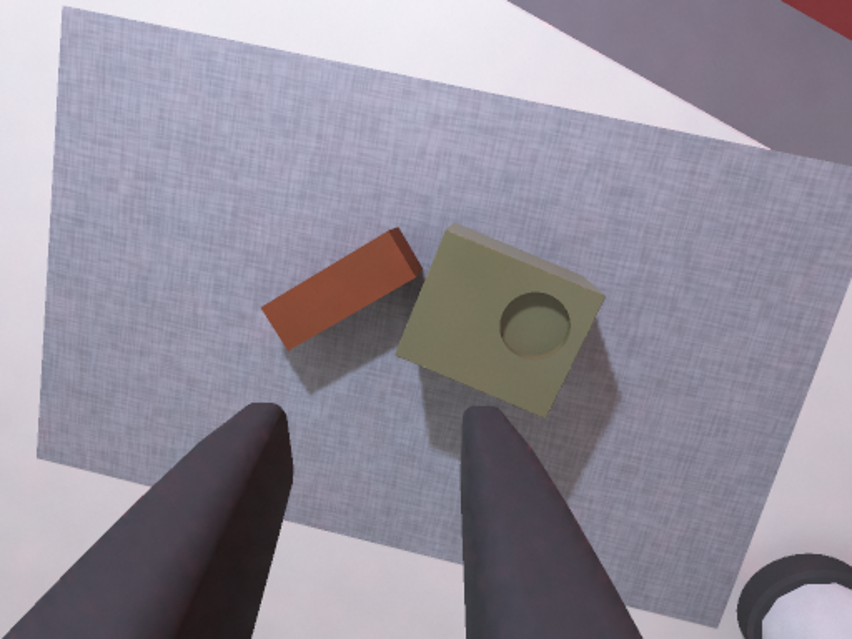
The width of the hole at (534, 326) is 1.5 inches.
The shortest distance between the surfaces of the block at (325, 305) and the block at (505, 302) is 0.3 inches.
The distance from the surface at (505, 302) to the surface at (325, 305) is 4.5 inches.
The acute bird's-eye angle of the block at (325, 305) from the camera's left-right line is 31 deg.
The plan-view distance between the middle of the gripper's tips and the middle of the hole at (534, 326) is 2.0 inches.
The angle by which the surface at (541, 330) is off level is 0 deg.
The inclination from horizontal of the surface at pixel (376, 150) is 0 deg.
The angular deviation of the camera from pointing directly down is 14 deg.
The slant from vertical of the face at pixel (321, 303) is 90 deg.
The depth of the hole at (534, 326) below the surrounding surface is 0.3 inches.
